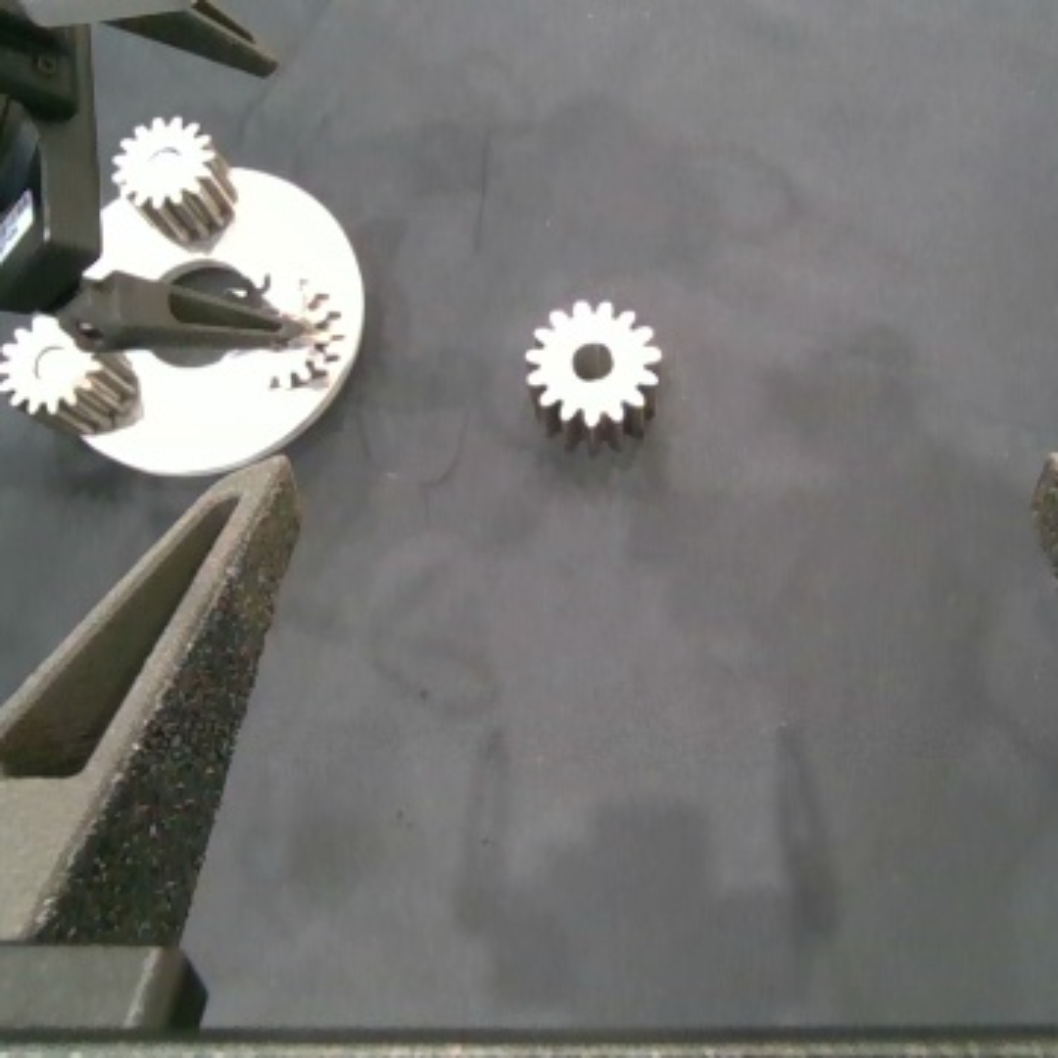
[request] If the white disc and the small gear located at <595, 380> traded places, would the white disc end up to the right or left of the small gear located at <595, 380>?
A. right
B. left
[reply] A
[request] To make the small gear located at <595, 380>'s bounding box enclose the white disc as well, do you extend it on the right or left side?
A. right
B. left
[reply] B
